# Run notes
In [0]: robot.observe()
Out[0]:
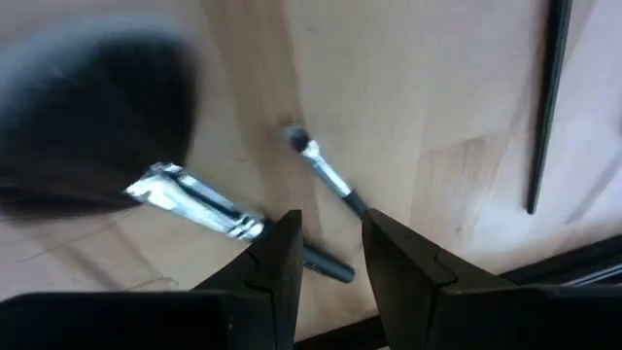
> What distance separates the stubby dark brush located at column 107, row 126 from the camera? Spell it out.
Nine centimetres.
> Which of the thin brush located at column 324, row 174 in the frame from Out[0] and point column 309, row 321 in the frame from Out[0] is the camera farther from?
Point column 309, row 321 in the frame from Out[0].
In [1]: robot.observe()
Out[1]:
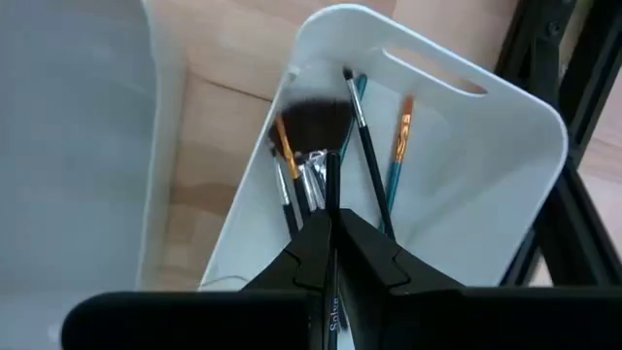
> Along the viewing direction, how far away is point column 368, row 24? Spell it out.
Fourteen centimetres.
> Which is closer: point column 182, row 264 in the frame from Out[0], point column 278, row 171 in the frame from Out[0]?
Point column 278, row 171 in the frame from Out[0].
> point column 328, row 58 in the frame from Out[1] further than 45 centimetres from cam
No.
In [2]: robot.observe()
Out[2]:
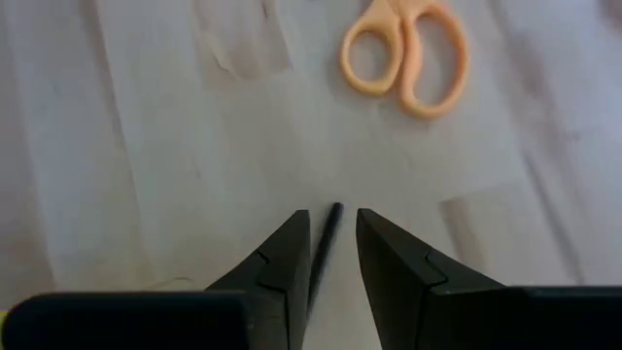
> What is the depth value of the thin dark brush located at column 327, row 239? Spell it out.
Fourteen centimetres.
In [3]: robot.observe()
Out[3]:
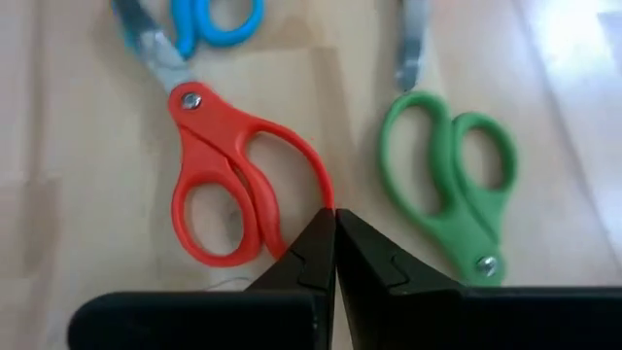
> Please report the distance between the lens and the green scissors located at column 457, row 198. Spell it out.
Twelve centimetres.
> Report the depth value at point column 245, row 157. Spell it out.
Twelve centimetres.
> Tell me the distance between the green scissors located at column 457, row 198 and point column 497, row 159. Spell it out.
Three centimetres.
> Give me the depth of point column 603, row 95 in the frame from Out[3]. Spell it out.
Fourteen centimetres.
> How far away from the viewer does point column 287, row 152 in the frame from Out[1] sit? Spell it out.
Twenty centimetres.
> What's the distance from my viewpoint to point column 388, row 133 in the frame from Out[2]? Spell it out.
Fifteen centimetres.
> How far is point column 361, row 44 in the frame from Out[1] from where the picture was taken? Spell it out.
Sixteen centimetres.
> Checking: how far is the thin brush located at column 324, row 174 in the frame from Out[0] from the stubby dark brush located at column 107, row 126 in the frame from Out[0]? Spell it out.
Eight centimetres.
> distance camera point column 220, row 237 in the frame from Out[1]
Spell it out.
Twenty-two centimetres.
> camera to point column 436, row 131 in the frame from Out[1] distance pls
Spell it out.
Twenty-two centimetres.
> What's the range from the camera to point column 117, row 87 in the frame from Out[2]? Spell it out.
Sixteen centimetres.
